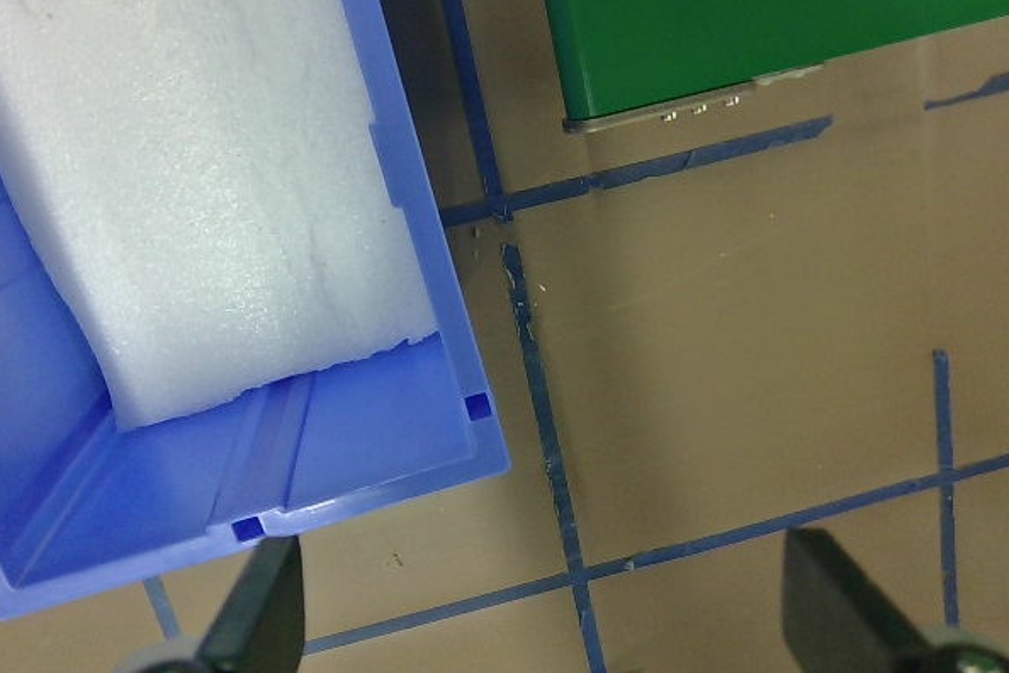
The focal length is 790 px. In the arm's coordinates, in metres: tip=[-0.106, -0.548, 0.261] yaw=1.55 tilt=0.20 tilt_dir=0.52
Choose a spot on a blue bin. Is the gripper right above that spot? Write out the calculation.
Blue bin: at (60, 507)
Spot straight below the gripper: (471, 329)
Gap right in the image ≈ -0.169 m
Gap up in the image ≈ -0.085 m
Image right, in the arm's axes = (cos(yaw), sin(yaw)) = (cos(1.55), sin(1.55)) = (0.021, 1.000)
Image up, in the arm's axes = (-sin(yaw), cos(yaw)) = (-1.000, 0.021)
Move = gap right × image right + gap up × image up = -0.169 × (0.021, 1.000) + (-0.085) × (-1.000, 0.021) = (0.081, -0.171) m
Target = tip + move = (-0.106, -0.548) + (0.081, -0.171) = (-0.025, -0.719) m
Length of the move = √(0.081² + (-0.171)²) = 0.189 m
Lined up (within 0.02 m)? 0.189 ≥ 0.02, so no
